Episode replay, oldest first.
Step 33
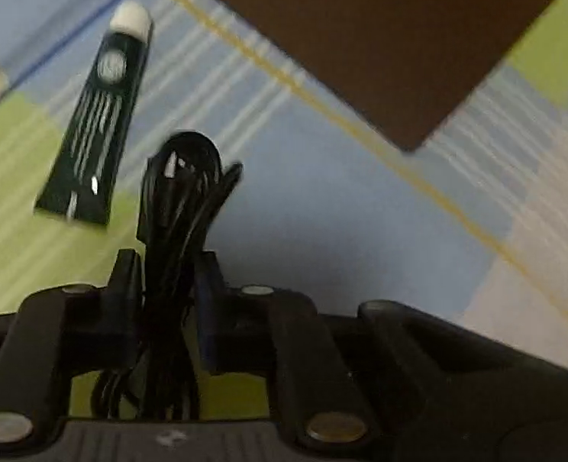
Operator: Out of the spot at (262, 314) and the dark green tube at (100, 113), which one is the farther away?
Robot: The dark green tube at (100, 113).
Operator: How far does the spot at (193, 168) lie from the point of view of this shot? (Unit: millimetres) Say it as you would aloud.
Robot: One hundred sixty millimetres.
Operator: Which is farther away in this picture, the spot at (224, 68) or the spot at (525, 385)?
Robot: The spot at (224, 68).
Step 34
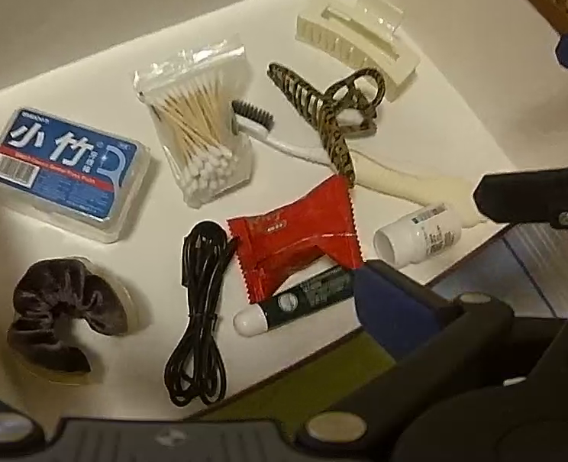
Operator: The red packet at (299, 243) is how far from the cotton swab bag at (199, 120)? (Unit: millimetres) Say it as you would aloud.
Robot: Ninety-five millimetres.
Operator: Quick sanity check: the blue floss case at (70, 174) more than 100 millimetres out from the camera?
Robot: Yes.
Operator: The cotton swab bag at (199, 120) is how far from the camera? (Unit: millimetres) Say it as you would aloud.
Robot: Three hundred twenty-five millimetres.
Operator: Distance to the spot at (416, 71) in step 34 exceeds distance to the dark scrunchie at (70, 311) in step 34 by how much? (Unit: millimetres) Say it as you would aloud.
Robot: One hundred twenty-four millimetres.
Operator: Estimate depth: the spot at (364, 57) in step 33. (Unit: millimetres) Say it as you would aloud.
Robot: One hundred seventy-eight millimetres.
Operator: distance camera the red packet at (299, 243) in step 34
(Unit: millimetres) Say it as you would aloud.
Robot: Two hundred ninety-seven millimetres.
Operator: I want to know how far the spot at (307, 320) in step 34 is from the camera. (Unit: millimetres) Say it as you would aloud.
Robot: Three hundred fourteen millimetres.
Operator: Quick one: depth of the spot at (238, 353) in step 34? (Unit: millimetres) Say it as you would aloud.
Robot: Three hundred one millimetres.
